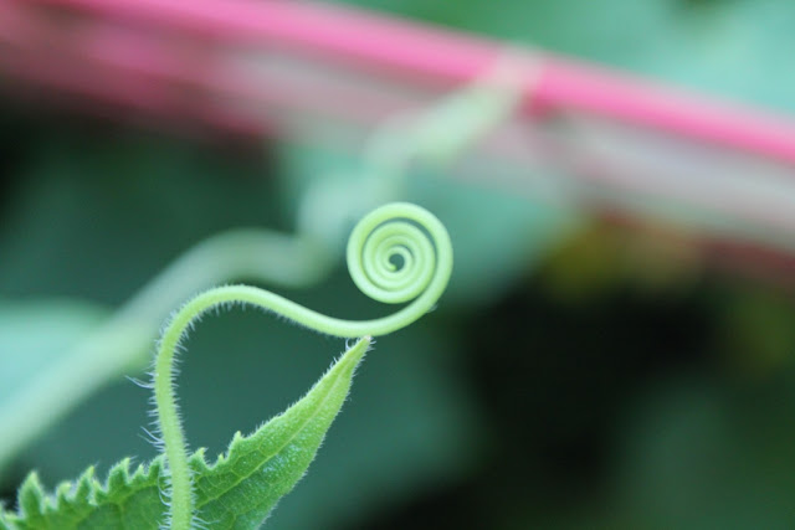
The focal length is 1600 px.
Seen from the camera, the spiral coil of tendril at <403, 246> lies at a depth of 159 millimeters.
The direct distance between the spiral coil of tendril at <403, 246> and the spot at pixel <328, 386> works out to 23 millimeters.
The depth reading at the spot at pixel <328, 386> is 141 millimeters.
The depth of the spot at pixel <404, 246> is 159 millimeters.
